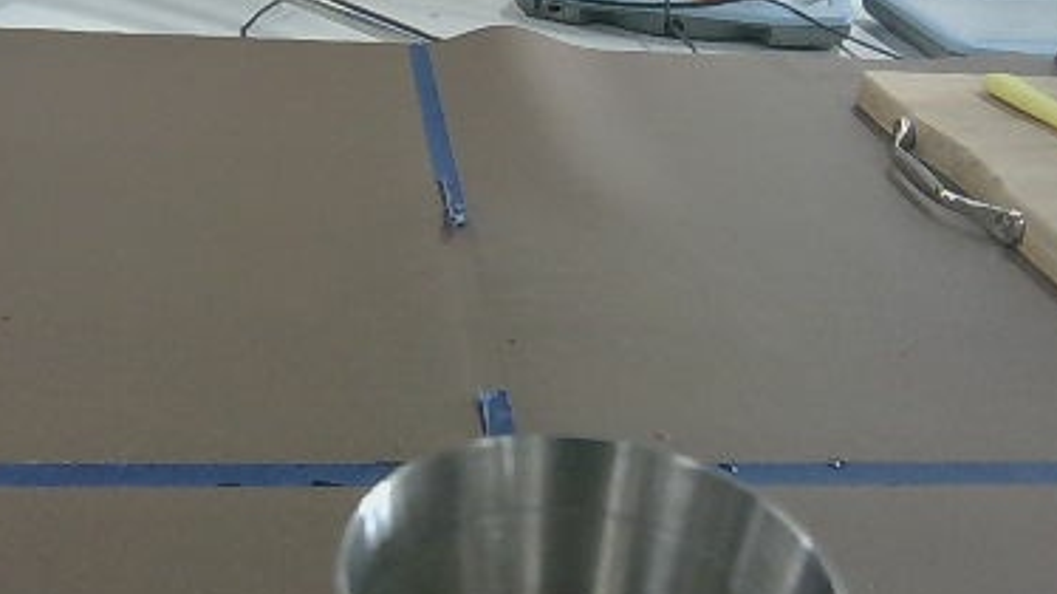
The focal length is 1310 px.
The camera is 19.9 cm above the table.
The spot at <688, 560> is 10.9 cm above the table.
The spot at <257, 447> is 0.0 cm above the table.
